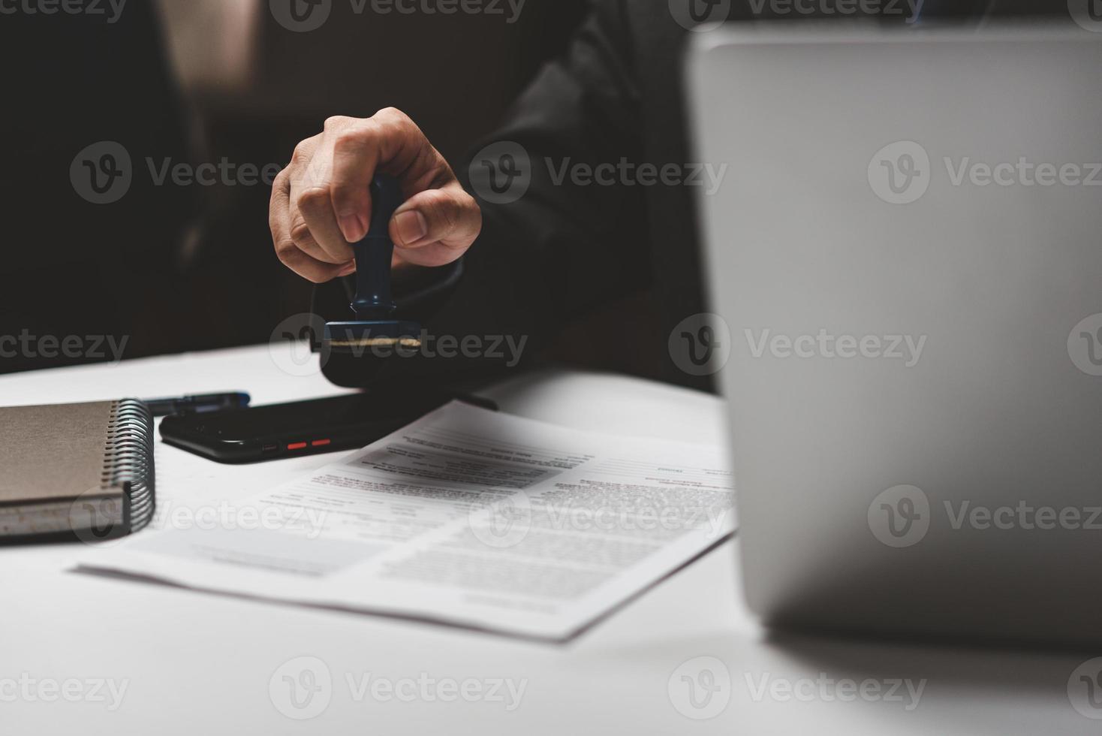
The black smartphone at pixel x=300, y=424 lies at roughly 28 inches from the camera.
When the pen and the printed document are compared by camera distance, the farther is the pen.
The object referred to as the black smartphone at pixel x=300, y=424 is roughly 6 inches long.
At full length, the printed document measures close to 10 inches.
